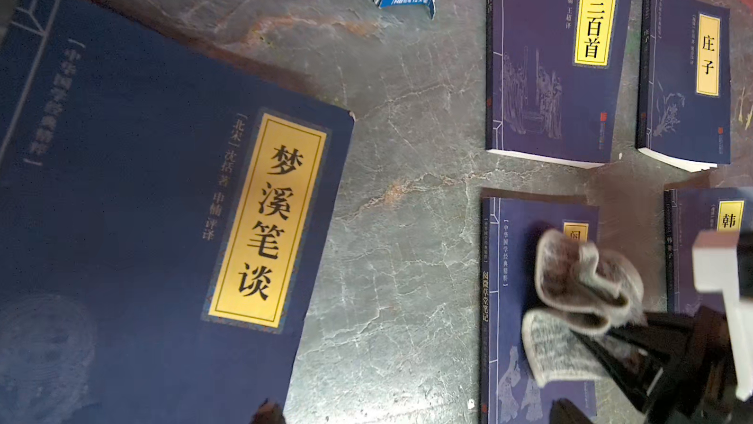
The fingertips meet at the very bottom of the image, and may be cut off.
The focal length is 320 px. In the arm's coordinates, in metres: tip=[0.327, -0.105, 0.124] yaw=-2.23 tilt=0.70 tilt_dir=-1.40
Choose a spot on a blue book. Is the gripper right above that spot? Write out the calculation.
Blue book: at (503, 349)
Where the gripper would land: (327, 330)
Offset right in the image ≈ 0.135 m
Offset up in the image ≈ -0.028 m
Image right, in the arm's axes = (cos(yaw), sin(yaw)) = (cos(-2.23), sin(-2.23)) = (-0.612, -0.790)
Image up, in the arm's axes = (-sin(yaw), cos(yaw)) = (0.790, -0.612)
Move = offset right × image right + offset up × image up = 0.135 × (-0.612, -0.790) + (-0.028) × (0.790, -0.612) = (-0.105, -0.090) m
Goal = tip + move = (0.327, -0.105) + (-0.105, -0.090) = (0.222, -0.195) m
Length of the move = √((-0.105)² + (-0.090)²) = 0.138 m
Lined up (within 0.02 m)? 0.138 ≥ 0.02, so no
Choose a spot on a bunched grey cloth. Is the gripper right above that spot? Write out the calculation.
Bunched grey cloth: at (578, 288)
Where the gripper would land: (327, 330)
Offset right in the image ≈ 0.185 m
Offset up in the image ≈ 0.016 m
Image right, in the arm's axes = (cos(yaw), sin(yaw)) = (cos(-2.23), sin(-2.23)) = (-0.612, -0.790)
Image up, in the arm's axes = (-sin(yaw), cos(yaw)) = (0.790, -0.612)
Move = offset right × image right + offset up × image up = 0.185 × (-0.612, -0.790) + 0.016 × (0.790, -0.612) = (-0.101, -0.156) m
Goal = tip + move = (0.327, -0.105) + (-0.101, -0.156) = (0.226, -0.261) m
Length of the move = √((-0.101)² + (-0.156)²) = 0.186 m
Lined up (within 0.02 m)? 0.186 ≥ 0.02, so no
